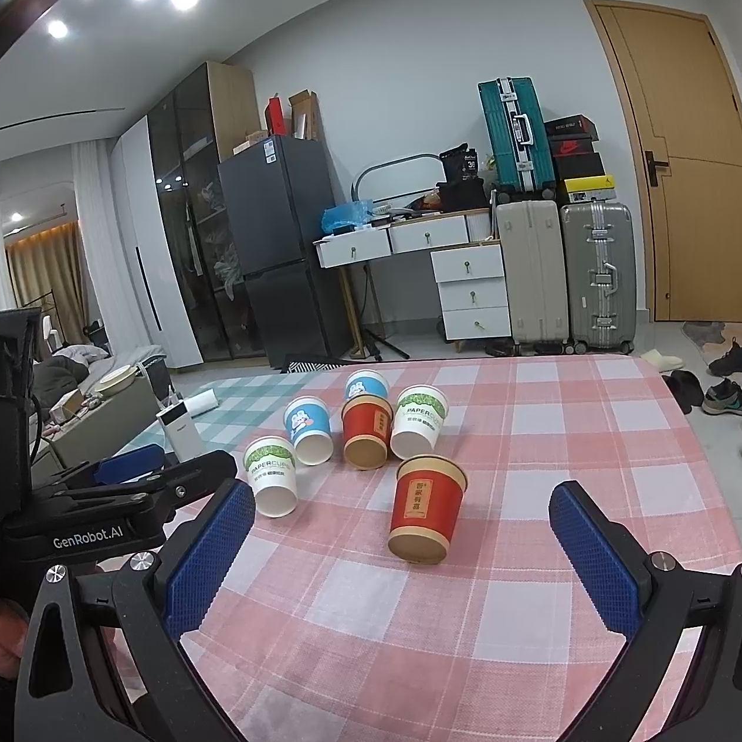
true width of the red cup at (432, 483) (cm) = 6
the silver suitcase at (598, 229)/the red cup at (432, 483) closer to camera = red cup
